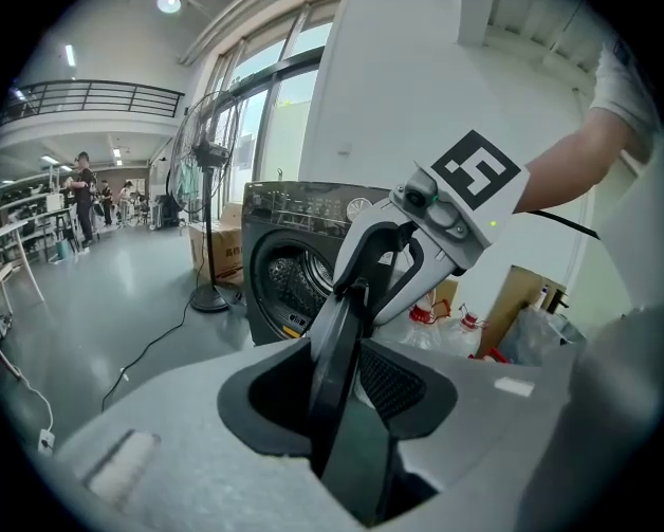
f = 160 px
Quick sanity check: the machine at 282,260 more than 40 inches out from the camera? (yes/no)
No.
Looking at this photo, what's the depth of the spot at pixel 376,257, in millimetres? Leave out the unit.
206
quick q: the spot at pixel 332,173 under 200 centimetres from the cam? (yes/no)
Yes.
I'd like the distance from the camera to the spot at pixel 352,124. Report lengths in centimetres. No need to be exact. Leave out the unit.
93
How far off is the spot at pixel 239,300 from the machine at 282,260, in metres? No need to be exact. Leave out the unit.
0.70
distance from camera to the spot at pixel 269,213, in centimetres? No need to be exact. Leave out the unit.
49
